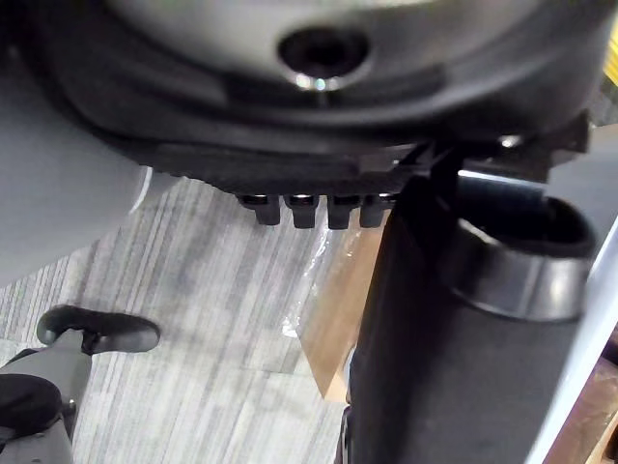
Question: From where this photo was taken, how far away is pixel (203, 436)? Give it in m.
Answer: 0.728 m, roughly.

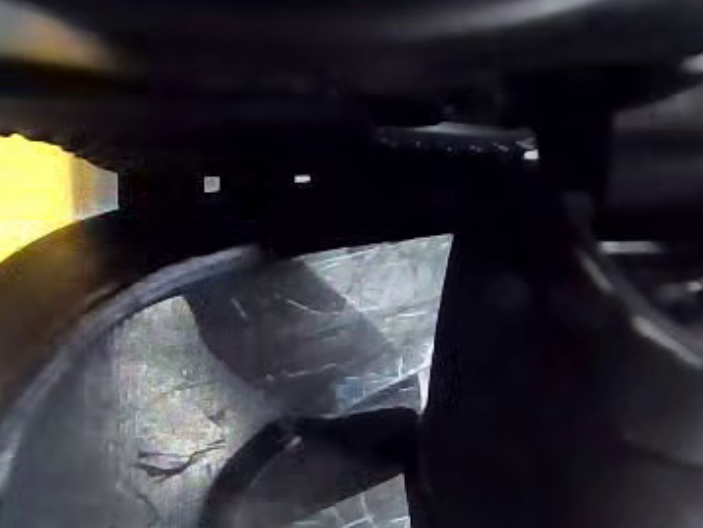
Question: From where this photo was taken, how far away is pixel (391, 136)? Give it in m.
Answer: 0.072 m, roughly.

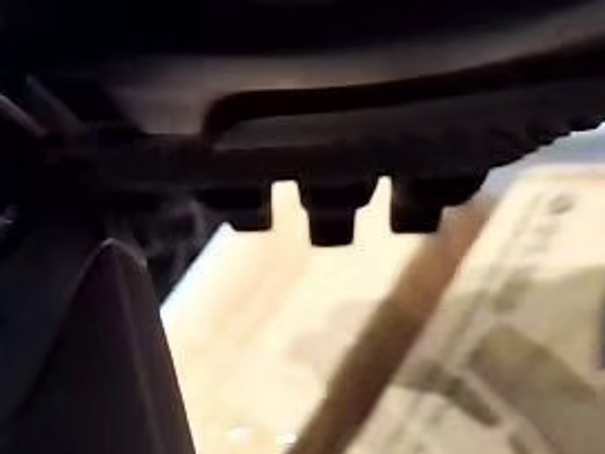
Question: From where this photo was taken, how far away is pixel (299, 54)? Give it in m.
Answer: 0.066 m, roughly.

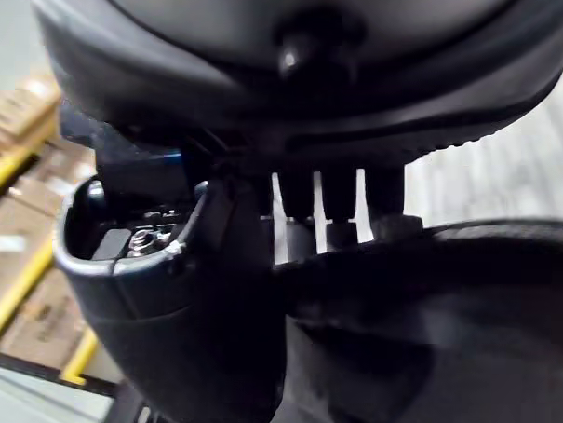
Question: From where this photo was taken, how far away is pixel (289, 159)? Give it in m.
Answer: 0.071 m, roughly.

